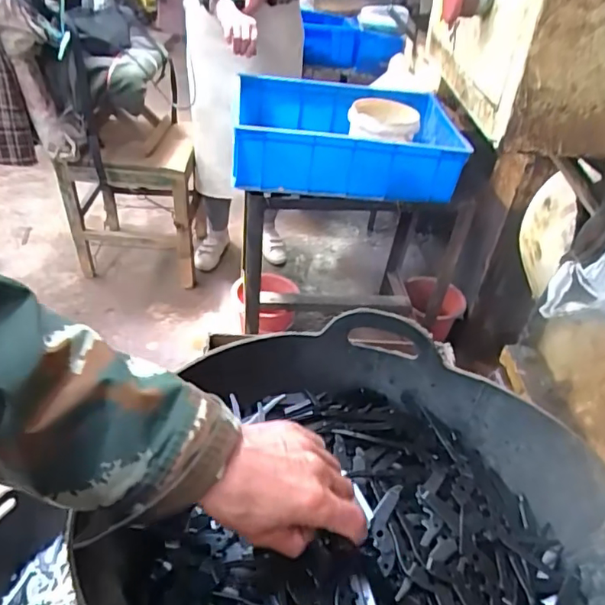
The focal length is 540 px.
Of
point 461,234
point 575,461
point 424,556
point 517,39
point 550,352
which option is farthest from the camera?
point 461,234

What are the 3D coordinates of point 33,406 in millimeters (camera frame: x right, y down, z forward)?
(-157, 61, 318)

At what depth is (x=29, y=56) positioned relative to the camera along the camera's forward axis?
163.3 centimetres

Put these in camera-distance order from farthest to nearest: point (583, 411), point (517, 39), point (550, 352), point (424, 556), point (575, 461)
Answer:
1. point (550, 352)
2. point (583, 411)
3. point (575, 461)
4. point (424, 556)
5. point (517, 39)

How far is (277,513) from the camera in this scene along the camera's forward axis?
37.9 centimetres

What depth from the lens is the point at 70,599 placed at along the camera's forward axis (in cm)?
110.2

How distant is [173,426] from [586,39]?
36.8 centimetres

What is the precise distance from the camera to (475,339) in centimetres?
178.1

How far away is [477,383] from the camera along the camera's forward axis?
57.3cm

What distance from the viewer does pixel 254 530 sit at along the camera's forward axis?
38.3cm

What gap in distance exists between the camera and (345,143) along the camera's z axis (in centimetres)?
118.5

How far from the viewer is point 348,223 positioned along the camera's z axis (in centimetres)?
257.2

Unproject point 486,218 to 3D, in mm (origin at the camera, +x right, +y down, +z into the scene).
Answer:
(553, -252, 1638)

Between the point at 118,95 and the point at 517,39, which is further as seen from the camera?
the point at 118,95

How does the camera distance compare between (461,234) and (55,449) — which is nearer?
(55,449)

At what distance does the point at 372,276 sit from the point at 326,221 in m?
0.586

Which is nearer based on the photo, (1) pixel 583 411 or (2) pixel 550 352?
(1) pixel 583 411

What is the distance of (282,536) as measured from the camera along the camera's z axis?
40.4cm

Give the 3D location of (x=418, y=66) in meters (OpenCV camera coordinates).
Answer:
(0.357, -0.725, 1.670)

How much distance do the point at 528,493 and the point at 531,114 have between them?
0.376 m

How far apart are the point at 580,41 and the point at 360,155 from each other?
85.7cm

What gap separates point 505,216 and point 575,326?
0.978 m

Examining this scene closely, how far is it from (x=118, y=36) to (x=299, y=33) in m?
0.607
